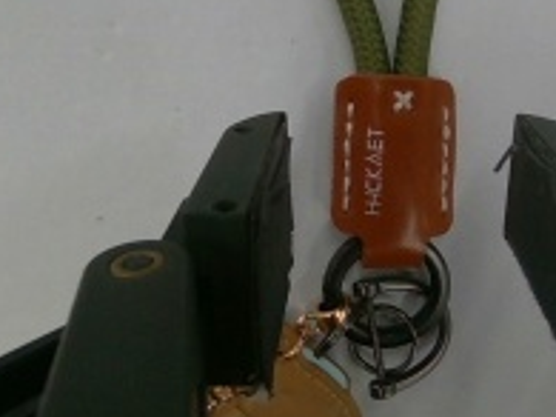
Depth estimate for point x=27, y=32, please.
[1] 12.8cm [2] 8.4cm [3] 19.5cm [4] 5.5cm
1

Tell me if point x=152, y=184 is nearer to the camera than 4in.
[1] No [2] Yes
1

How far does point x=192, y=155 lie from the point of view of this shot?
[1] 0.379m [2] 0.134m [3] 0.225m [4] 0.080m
2

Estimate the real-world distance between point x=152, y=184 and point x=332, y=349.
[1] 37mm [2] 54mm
2

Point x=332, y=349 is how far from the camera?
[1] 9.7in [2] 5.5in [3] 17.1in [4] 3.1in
2

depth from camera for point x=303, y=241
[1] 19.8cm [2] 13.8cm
2

